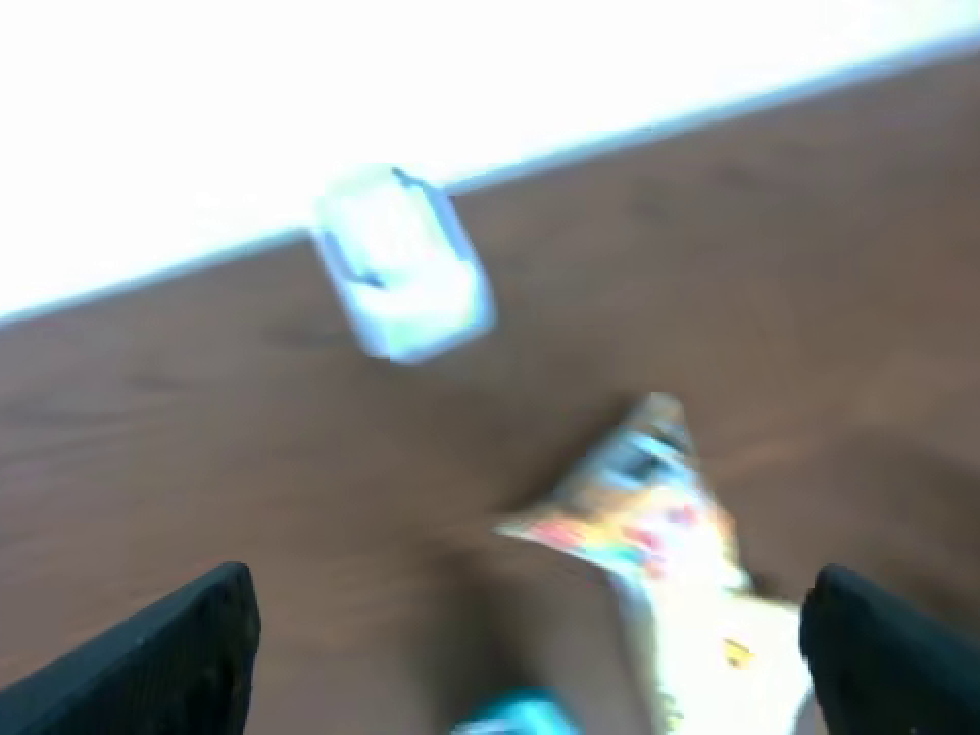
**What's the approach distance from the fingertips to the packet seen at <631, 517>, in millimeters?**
Around 237 mm to go.

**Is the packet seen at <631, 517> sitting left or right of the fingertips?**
Looks like right.

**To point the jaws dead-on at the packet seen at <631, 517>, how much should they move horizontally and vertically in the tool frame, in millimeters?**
Move 62 mm right and 175 mm down.

